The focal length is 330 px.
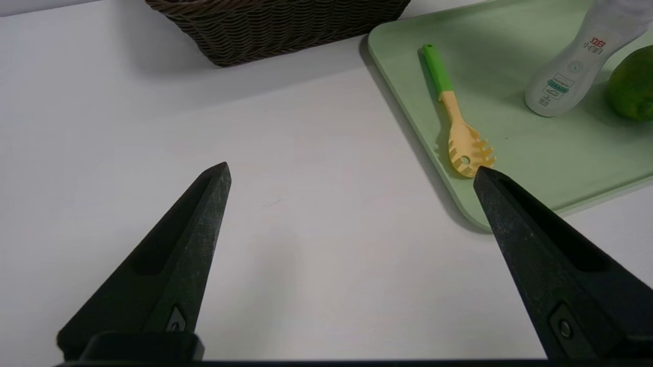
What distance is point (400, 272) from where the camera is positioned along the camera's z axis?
26.2 cm

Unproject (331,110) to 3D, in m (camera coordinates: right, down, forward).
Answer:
(0.006, -0.076, 0.337)

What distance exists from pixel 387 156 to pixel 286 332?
0.176 metres

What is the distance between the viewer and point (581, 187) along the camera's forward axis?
0.299 metres

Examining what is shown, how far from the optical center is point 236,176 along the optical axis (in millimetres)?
300

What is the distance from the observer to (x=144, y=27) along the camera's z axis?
15.33 inches

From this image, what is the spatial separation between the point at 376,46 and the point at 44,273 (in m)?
0.379

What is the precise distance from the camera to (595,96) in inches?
13.78

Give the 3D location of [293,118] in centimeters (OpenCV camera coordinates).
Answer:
(-3.2, -6.8, 33.1)

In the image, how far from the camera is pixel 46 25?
0.388 m

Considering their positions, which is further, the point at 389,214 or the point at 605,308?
the point at 389,214

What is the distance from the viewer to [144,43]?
37.8 cm

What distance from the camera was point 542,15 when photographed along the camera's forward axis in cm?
41.2

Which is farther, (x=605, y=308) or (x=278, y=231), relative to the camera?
(x=278, y=231)

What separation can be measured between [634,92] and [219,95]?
1.330ft

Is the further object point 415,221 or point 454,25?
point 454,25

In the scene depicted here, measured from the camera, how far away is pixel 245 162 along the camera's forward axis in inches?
12.05

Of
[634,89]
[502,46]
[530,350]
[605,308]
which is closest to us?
[605,308]

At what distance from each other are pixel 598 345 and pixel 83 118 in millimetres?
408

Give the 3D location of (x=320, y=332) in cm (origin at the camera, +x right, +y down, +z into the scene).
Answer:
(-0.4, 10.8, 24.0)

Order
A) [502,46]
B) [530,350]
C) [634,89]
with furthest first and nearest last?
[502,46] → [634,89] → [530,350]

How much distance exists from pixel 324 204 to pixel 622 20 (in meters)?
0.263

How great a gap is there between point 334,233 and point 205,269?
0.185m
